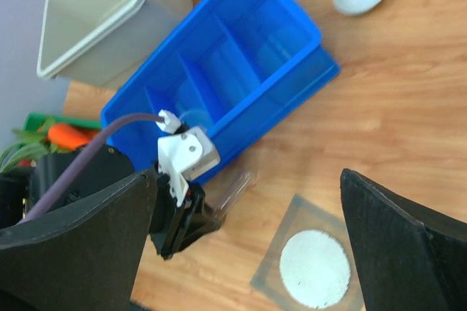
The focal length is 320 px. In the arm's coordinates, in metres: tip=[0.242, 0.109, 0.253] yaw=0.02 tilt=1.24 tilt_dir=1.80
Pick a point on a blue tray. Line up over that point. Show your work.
Blue tray: at (215, 78)
Where the gripper would land: (364, 209)
Gap right in the picture: about -0.208 m
Gap up in the picture: about 0.218 m
Picture right, in the arm's axes = (cos(yaw), sin(yaw)) = (cos(0.02), sin(0.02)) = (1.000, 0.020)
Picture up, in the arm's axes = (-sin(yaw), cos(yaw)) = (-0.020, 1.000)
Move = gap right * picture right + gap up * picture up = -0.208 * (1.000, 0.020) + 0.218 * (-0.020, 1.000) = (-0.212, 0.214) m
Target = tip + move = (0.242, 0.109) + (-0.212, 0.214) = (0.030, 0.323) m
Length of the move = sqrt((-0.212)^2 + 0.214^2) = 0.301 m
Lined up already (within 0.02 m)? 0.301 >= 0.02, so no
